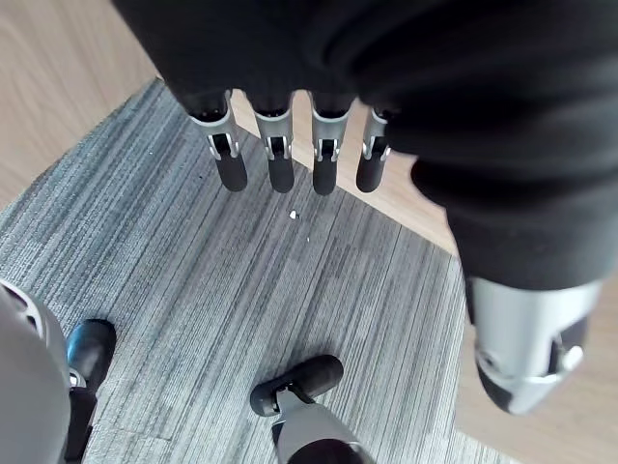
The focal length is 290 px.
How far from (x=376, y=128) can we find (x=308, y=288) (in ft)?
1.73

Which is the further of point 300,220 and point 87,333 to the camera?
point 300,220

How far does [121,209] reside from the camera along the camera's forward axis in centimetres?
50.7

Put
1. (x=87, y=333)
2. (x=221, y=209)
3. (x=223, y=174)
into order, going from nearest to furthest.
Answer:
(x=223, y=174), (x=87, y=333), (x=221, y=209)

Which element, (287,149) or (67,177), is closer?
(287,149)

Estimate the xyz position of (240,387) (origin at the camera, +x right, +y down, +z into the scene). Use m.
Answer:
(-0.142, 0.271, 0.544)

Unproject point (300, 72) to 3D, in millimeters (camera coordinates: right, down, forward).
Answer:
(-3, -35, 61)

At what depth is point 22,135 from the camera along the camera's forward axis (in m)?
0.35

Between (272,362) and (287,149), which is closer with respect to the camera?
(287,149)

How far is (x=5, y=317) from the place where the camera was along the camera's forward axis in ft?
0.48

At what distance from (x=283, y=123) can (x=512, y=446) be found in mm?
718

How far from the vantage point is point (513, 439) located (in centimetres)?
55.5

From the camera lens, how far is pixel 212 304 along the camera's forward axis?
0.54 meters

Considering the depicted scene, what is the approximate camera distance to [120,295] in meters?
0.49

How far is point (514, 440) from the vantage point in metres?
0.55

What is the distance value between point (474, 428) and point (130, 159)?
0.87 metres

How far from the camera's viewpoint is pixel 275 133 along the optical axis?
5.70 inches

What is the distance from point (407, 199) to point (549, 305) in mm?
681

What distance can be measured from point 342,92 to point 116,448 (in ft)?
2.04

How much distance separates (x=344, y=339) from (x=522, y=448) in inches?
14.75

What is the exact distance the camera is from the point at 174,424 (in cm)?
49.5

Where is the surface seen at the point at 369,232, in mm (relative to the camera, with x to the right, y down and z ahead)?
(126, -20, 704)

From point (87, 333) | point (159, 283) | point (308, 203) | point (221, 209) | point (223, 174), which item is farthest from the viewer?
point (308, 203)
